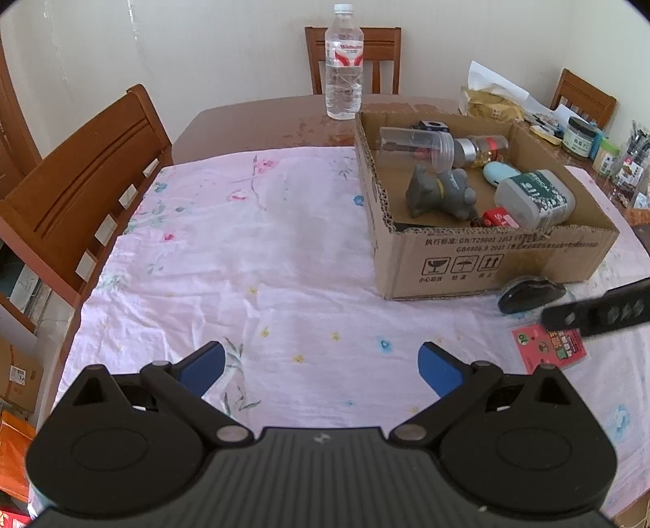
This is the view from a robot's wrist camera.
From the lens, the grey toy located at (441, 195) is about 27 cm away.
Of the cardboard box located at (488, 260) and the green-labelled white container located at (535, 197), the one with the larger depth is the green-labelled white container.
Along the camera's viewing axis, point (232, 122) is 53 cm out.
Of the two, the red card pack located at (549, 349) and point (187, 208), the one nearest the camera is the red card pack located at (549, 349).
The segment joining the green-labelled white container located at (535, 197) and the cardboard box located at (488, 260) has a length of 12 cm.
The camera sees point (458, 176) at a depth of 26 cm.
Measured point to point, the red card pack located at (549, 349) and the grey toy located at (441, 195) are 17 cm apart.
